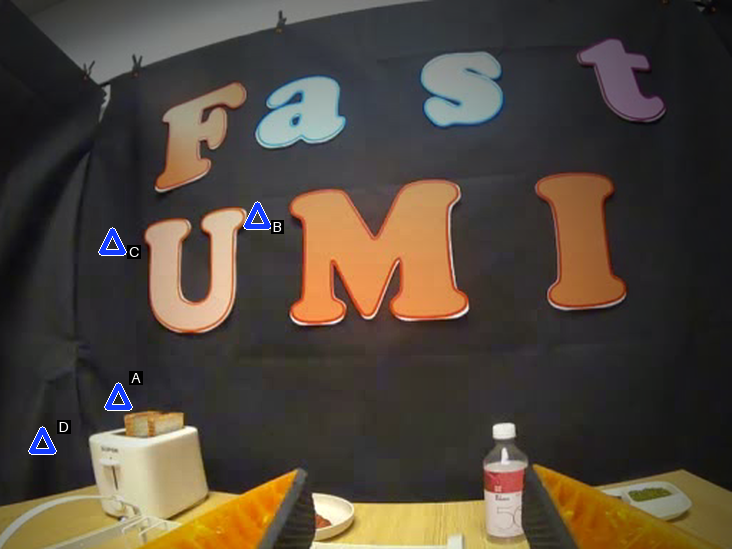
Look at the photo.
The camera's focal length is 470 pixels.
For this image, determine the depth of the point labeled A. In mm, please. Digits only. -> 1025
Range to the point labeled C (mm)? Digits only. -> 1115
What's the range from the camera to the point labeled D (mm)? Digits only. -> 892
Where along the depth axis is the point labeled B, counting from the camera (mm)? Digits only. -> 1047
